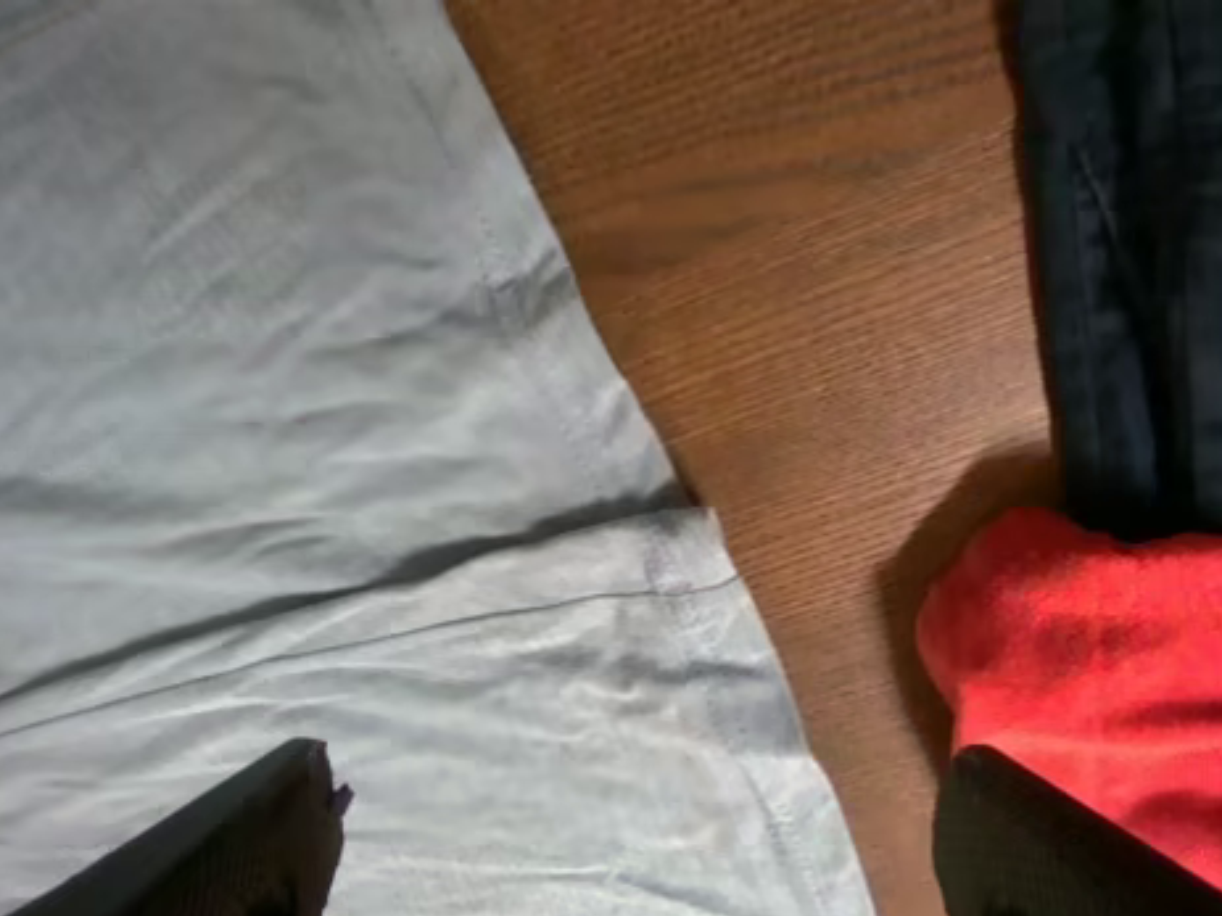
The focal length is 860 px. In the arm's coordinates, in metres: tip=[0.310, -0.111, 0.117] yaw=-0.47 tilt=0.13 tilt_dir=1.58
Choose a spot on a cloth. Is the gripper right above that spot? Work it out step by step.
Cloth: pixel (1199, 677)
Spot straight below the gripper: (670, 457)
Offset right in the picture ≈ 0.117 m
Offset up in the picture ≈ -0.037 m
Picture right, in the arm's axes = (cos(yaw), sin(yaw)) = (cos(-0.47), sin(-0.47)) = (0.892, -0.453)
Picture up, in the arm's axes = (-sin(yaw), cos(yaw)) = (0.453, 0.892)
Move = offset right × picture right + offset up × picture up = 0.117 × (0.892, -0.453) + (-0.037) × (0.453, 0.892) = (0.088, -0.086) m
New position = tip + move = (0.310, -0.111) + (0.088, -0.086) = (0.398, -0.197) m
Distance to move = √(0.088² + (-0.086)²) = 0.123 m
Lined up (within 0.02 m)? 0.123 ≥ 0.02, so no
